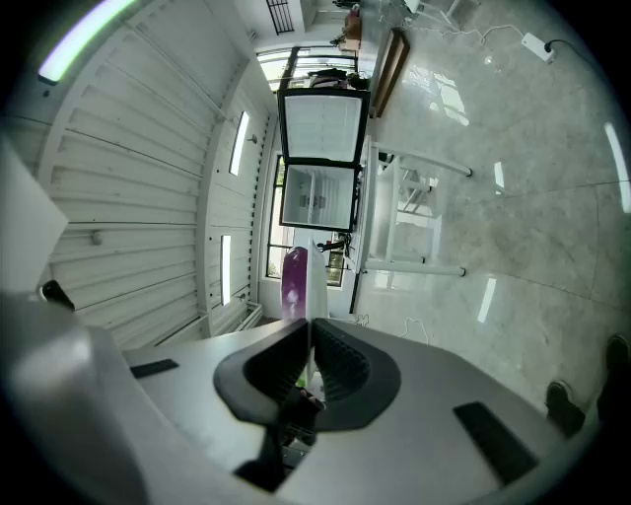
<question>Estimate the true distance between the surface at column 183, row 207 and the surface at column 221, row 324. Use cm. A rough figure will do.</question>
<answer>239 cm.</answer>
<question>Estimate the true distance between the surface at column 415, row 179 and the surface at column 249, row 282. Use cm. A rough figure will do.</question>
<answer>435 cm.</answer>
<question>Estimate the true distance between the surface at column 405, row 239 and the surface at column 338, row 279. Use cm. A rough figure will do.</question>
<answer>223 cm.</answer>
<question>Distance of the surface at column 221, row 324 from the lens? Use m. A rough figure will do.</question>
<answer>2.64 m.</answer>
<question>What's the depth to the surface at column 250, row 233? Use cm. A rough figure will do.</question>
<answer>382 cm.</answer>
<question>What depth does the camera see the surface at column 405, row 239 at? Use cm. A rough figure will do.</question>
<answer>166 cm.</answer>
